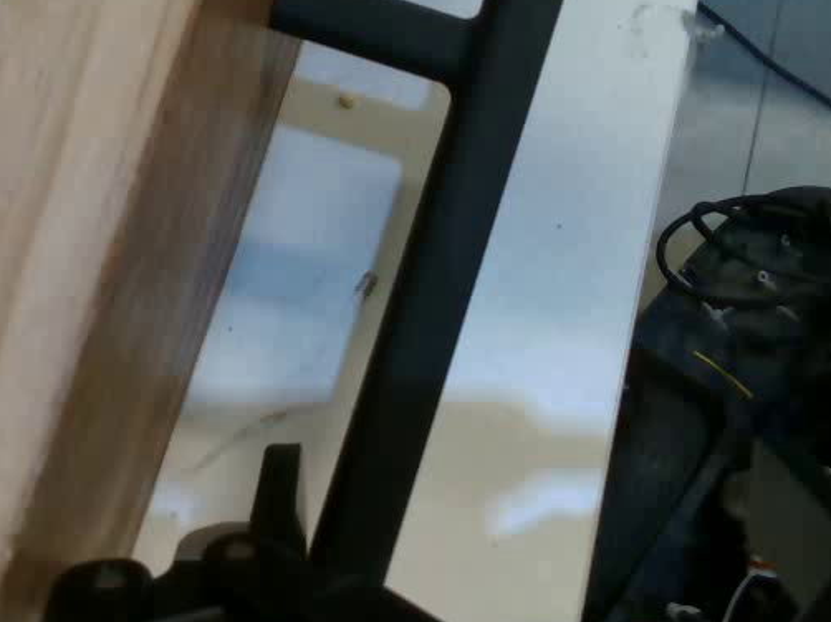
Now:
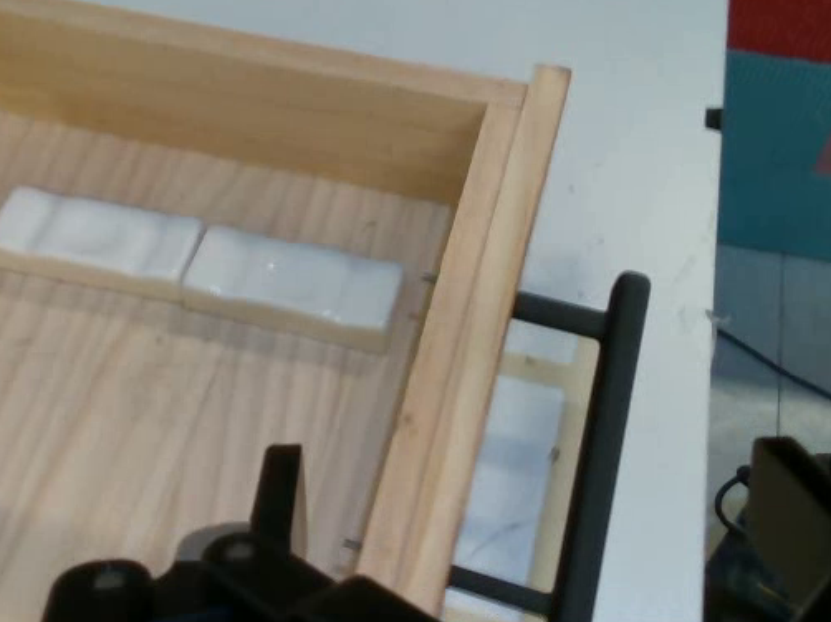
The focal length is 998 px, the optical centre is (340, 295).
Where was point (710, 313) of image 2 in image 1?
[690, 19]
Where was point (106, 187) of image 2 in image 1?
out of view
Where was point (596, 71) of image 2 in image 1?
out of view
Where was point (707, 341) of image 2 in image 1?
[677, 70]
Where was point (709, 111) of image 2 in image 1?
out of view
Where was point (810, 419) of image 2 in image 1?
[795, 130]
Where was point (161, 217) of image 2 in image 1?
out of view
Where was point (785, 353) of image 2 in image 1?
[779, 40]
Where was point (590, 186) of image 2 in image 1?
out of view
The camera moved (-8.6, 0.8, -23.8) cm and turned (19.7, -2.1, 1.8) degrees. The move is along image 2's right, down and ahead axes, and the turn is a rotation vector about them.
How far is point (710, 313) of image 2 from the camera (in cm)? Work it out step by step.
In image 1: (690, 19)
Lens distortion: small
Without the rotation = (690, 19) rotated by (-19.7, 2.1, -1.8) degrees = (715, 357)
Disparity in y = 357 - 313 = 44 px
Pixels from centre = 357 - 295 = 62 px
Depth = (focal length · move down - pixels from centre · move ahead) / disparity = (998 · 0.8 - 62 · (-23.8)) / 44 = (798.4 - (-1475.6)) / 44 = 2274 / 44 = 51.7 cm
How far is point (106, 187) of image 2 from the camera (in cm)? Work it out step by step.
In image 1: out of view, so can't triangulate
Estimated depth ≈ 54.7 cm
